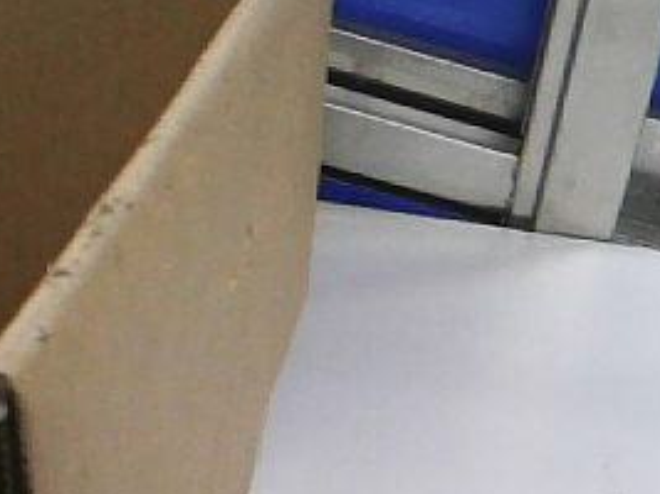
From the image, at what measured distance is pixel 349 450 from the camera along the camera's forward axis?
1.823 ft

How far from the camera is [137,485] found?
0.741 ft

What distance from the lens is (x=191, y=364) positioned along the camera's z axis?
26.3 cm

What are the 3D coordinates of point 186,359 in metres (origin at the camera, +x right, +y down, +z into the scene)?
(-0.030, 0.024, 0.256)

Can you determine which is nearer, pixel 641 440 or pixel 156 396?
pixel 156 396

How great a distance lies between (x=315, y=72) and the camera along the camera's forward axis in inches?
15.60

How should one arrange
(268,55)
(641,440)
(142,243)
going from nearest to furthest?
(142,243)
(268,55)
(641,440)

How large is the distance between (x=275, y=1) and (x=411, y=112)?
1.520 ft

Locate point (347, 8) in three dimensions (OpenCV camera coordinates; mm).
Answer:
(11, -146, 762)

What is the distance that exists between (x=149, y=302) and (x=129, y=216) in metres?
0.03

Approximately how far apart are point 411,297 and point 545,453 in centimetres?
13.8

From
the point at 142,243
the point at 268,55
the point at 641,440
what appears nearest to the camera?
the point at 142,243

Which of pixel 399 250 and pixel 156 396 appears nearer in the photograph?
pixel 156 396

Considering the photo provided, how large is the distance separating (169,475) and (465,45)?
54.7 centimetres

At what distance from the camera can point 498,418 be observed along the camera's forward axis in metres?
0.59

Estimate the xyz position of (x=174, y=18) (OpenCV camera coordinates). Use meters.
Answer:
(-0.051, -0.075, 0.408)

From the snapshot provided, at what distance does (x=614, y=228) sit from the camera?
0.75 meters

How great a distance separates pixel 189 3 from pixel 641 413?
12.90 inches

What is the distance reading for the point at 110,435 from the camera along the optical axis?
0.659ft

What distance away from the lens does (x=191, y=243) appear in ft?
0.81

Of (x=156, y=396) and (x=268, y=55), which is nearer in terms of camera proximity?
(x=156, y=396)

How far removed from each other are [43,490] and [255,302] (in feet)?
0.58

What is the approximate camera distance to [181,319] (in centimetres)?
24.9
